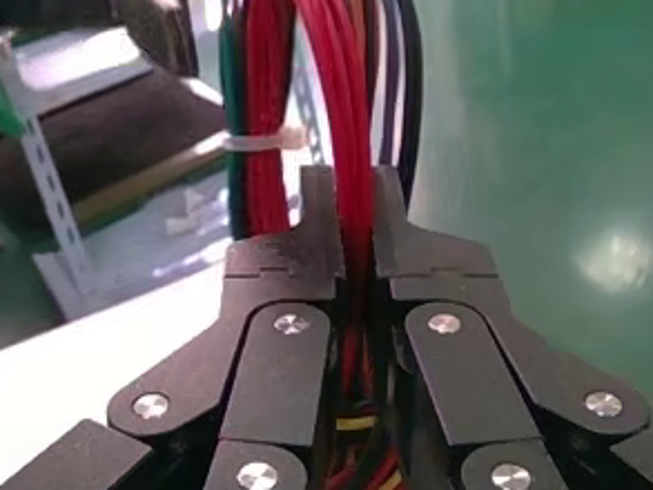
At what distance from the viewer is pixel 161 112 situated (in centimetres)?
203.9

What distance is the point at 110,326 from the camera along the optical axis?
3.446 feet

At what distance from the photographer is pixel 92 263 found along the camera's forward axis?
169.0 centimetres

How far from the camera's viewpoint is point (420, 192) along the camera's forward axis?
2.51 meters

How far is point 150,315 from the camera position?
1052 mm

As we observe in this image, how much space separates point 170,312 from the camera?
1051 millimetres

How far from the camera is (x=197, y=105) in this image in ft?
6.67

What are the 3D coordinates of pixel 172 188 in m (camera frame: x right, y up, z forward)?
(-0.296, 0.110, 1.851)

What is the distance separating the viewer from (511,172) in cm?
251.6

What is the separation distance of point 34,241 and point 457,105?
1513 mm

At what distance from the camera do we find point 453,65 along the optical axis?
3.14m

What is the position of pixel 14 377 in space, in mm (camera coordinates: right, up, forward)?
(-324, -137, 1003)

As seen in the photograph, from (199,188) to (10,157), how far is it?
19.26 inches

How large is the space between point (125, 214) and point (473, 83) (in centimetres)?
152.3

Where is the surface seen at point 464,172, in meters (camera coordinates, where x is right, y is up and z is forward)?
(0.358, 0.192, 2.556)

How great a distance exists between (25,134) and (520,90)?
1.80 meters
